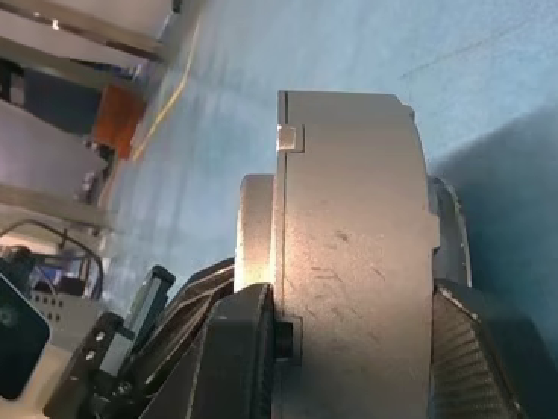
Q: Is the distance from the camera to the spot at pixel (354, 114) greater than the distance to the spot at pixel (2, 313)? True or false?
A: false
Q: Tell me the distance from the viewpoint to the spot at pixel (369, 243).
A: 4 inches
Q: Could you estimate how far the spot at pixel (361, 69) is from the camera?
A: 10 inches
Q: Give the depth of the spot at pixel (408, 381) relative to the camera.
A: 4 inches
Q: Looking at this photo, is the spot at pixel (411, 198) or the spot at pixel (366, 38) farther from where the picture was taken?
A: the spot at pixel (366, 38)
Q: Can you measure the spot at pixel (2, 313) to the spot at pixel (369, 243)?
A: 6 inches
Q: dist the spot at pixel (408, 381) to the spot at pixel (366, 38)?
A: 8 inches
